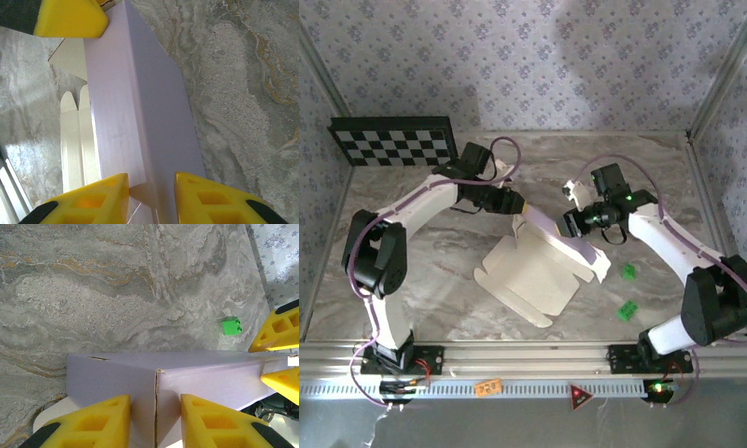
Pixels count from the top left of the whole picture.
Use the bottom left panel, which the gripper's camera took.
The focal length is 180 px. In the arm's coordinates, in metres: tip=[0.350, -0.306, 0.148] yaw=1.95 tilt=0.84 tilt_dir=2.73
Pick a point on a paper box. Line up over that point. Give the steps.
Paper box: at (186, 378)
Spot straight below the gripper: (154, 405)
Error right in the image: about 0.014 m
Error up in the image: about 0.014 m
Image right, in the arm's axes = (cos(yaw), sin(yaw)) = (cos(1.95), sin(1.95)) = (-0.370, 0.929)
Image up, in the arm's axes = (-sin(yaw), cos(yaw)) = (-0.929, -0.370)
Move = error right * image right + error up * image up = 0.014 * (-0.370, 0.929) + 0.014 * (-0.929, -0.370) = (-0.018, 0.008) m
New position = tip + move = (0.350, -0.306) + (-0.018, 0.008) = (0.332, -0.298) m
Distance to move = sqrt((-0.018)^2 + 0.008^2) = 0.01970 m
Lined up before moving (within 0.02 m)? 0.01970 < 0.02, so yes
